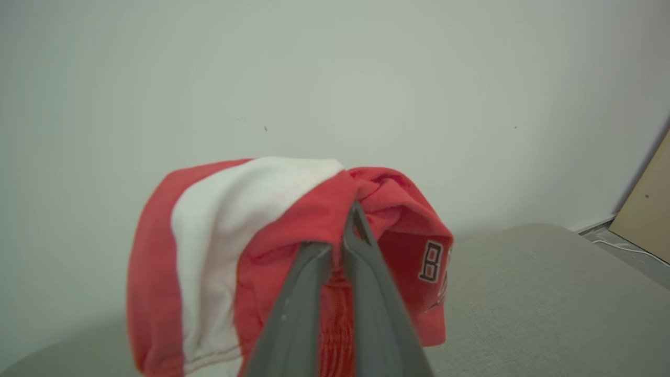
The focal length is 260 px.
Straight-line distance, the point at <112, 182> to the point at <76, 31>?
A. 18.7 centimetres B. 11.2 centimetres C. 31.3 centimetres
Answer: A
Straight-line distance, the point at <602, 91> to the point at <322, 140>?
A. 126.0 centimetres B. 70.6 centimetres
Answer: B
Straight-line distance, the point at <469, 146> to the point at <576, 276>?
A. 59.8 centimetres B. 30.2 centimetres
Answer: B
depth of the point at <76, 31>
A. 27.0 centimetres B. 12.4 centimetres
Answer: A
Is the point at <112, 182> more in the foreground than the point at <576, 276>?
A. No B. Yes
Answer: B
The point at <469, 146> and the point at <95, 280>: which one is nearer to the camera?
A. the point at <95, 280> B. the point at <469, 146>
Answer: A
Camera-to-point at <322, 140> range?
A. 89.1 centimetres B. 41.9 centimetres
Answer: B
